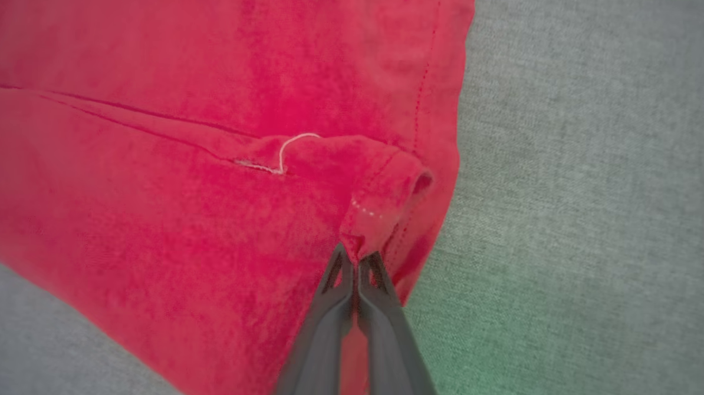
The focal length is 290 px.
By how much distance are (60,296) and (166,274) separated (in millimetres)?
59

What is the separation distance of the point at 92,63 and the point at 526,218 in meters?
0.21

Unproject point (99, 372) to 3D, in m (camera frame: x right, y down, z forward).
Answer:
(-0.112, 0.078, 0.123)

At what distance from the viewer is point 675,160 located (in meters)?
0.11

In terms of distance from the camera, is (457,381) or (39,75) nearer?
(457,381)

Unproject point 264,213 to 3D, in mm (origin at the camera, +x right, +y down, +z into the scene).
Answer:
(-34, 6, 114)

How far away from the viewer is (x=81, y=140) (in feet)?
0.43

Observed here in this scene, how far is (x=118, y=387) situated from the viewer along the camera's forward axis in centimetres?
12.1

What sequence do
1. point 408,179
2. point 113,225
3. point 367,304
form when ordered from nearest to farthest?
1. point 367,304
2. point 408,179
3. point 113,225

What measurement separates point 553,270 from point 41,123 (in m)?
0.24

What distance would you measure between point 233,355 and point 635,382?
14.8cm

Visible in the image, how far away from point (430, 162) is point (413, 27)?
2.21 inches

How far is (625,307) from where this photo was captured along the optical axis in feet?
0.34

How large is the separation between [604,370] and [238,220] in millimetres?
147

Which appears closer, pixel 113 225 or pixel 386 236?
pixel 386 236

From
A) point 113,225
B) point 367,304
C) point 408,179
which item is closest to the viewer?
point 367,304

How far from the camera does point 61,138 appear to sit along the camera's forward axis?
0.13 meters

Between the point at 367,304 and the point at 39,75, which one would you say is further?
the point at 39,75

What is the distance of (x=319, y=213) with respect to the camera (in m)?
0.11

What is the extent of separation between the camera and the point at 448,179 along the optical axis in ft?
0.37

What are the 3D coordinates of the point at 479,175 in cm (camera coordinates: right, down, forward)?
(5.0, -0.9, 11.5)

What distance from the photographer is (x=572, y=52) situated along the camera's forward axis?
12.1cm

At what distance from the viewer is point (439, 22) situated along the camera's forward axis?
117mm
